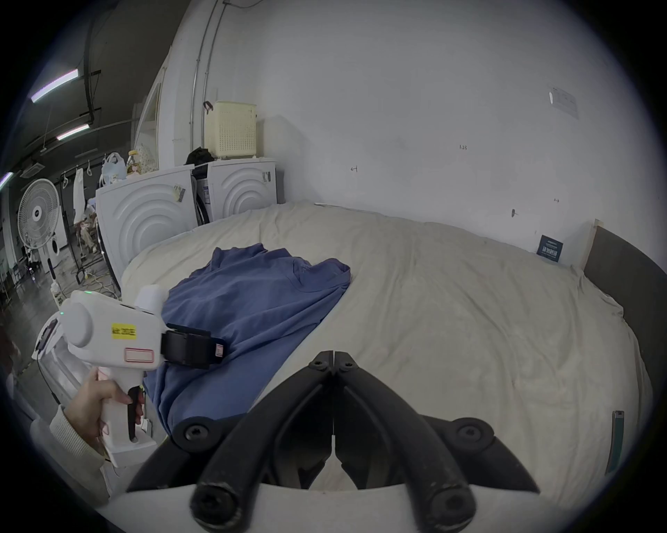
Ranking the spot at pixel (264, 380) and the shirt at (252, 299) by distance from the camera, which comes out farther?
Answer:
shirt at (252, 299)
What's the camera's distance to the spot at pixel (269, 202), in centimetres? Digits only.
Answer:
138.0
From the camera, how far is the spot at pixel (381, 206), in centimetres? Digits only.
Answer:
115.8
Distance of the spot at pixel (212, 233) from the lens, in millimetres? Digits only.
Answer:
739
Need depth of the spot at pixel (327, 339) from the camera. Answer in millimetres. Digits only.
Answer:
289
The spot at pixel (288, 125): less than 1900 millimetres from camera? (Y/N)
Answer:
Y
